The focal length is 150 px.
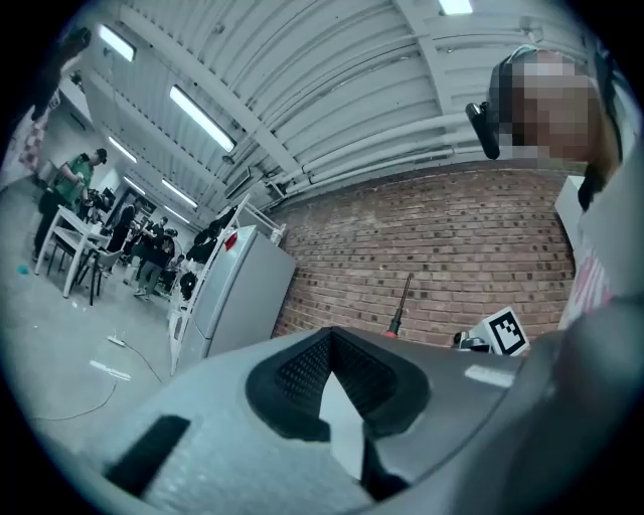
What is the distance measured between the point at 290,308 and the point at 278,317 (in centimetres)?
16.6

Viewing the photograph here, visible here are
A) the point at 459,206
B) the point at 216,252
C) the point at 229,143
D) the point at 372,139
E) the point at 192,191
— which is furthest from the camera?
the point at 192,191

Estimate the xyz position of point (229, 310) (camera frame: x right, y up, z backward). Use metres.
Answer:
(-0.658, -0.393, -0.896)

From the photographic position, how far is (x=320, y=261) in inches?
54.35

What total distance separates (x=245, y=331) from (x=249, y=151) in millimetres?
2532

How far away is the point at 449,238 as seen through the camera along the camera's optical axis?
0.83m

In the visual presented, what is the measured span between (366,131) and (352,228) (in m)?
1.17

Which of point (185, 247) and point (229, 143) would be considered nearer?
point (229, 143)

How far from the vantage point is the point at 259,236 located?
1.10m

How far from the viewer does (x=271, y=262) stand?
3.917ft

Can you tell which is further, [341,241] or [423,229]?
[341,241]

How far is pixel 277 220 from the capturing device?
2.36 metres

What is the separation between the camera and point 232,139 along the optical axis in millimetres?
1449

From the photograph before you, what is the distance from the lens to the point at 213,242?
1306 mm

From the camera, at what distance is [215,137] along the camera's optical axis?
1.38m

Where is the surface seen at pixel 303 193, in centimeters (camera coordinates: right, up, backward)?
(-36.4, 95.8, -231.5)

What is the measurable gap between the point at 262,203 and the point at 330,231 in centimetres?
180.9

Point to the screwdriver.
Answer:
(399, 307)
